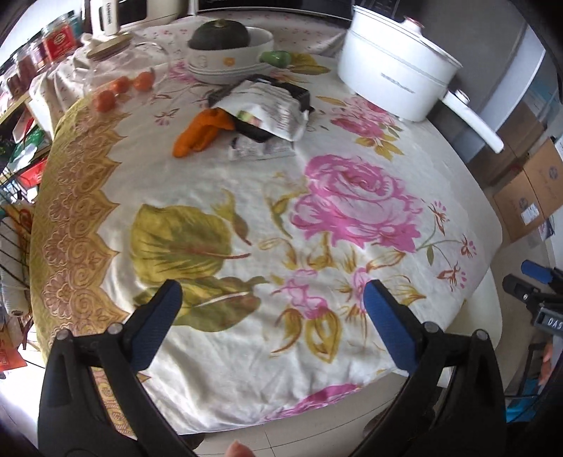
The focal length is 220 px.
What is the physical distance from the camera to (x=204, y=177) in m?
0.22

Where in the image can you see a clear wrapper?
[260, 149]

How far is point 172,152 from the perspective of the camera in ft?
0.74

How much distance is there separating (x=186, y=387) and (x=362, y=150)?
33.4cm

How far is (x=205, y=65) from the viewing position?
0.855 ft

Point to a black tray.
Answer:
[299,95]

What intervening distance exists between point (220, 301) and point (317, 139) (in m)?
0.22

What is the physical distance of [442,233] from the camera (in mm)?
222

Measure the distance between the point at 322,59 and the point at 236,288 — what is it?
0.52 meters

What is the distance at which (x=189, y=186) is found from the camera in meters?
0.21

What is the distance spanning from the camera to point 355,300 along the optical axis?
0.591 ft

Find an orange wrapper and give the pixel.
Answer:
(201, 134)

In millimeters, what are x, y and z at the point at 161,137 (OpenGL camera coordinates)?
(-144, 109, -240)

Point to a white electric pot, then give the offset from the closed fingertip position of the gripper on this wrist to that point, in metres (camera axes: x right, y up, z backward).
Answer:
[398, 81], offset (0.206, 0.264, -0.123)

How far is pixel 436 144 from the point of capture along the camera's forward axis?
1.050 ft

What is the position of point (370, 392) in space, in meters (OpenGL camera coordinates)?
(0.097, -0.169, -0.147)

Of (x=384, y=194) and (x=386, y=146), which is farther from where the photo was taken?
(x=386, y=146)

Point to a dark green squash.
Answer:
[220,35]

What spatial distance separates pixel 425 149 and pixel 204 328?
422 mm

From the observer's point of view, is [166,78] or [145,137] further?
[166,78]

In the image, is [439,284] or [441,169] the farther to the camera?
[441,169]

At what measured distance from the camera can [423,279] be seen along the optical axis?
19.0 cm

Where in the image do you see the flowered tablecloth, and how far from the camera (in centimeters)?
(352, 218), 21.5 centimeters
